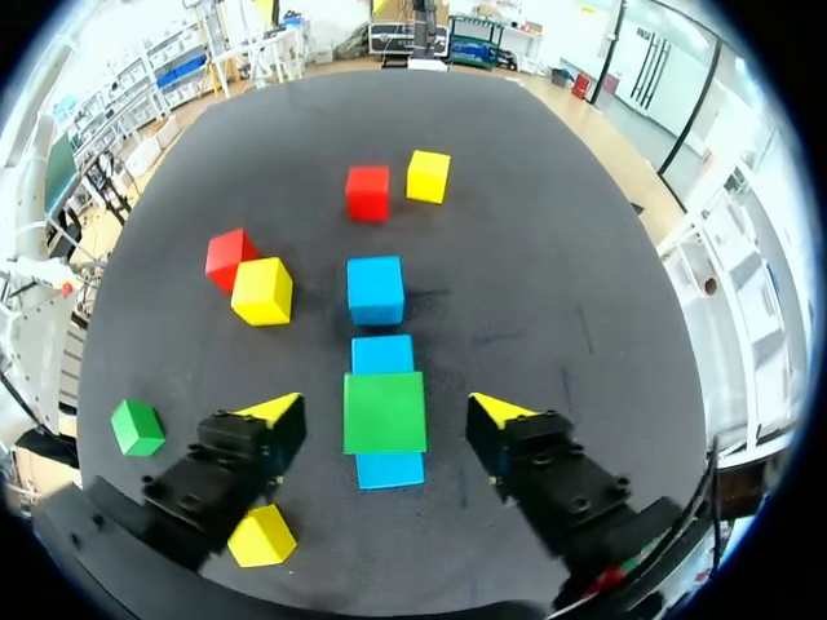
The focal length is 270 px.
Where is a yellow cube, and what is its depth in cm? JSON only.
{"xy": [262, 291], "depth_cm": 14.6}
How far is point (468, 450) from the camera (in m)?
0.14
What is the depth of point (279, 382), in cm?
15.2
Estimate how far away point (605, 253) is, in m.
0.20
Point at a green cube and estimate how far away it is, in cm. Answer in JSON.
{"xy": [383, 403], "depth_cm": 9.3}
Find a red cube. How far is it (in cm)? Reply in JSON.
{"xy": [230, 248], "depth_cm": 16.0}
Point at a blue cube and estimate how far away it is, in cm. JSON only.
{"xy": [375, 278], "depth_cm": 15.0}
